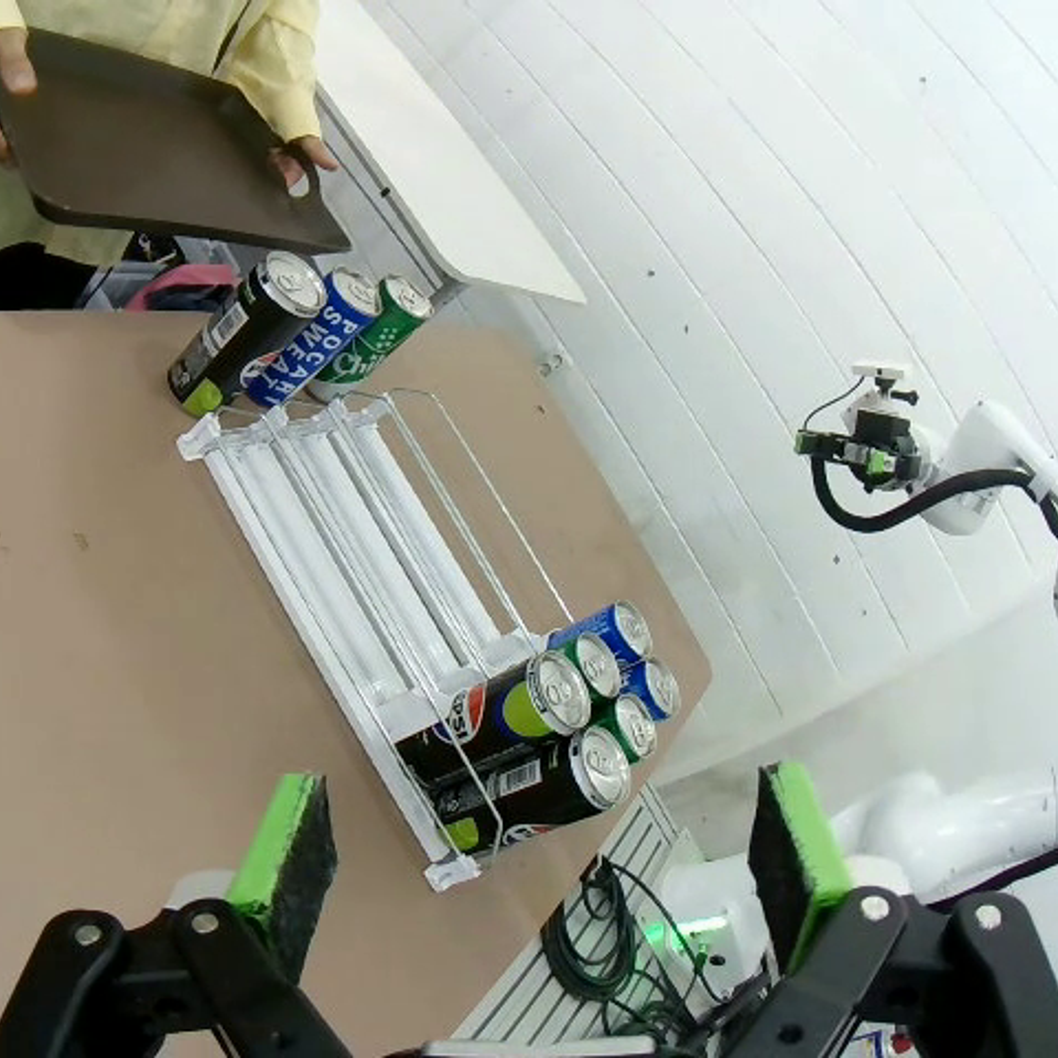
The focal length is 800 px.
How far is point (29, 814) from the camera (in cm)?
36.4
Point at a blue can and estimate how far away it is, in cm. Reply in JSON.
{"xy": [353, 303], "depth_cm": 58.9}
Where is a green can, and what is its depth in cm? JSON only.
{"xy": [408, 307], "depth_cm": 64.9}
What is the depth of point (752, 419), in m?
1.838
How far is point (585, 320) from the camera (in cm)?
203.8
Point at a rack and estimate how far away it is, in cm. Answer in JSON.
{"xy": [397, 629], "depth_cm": 63.4}
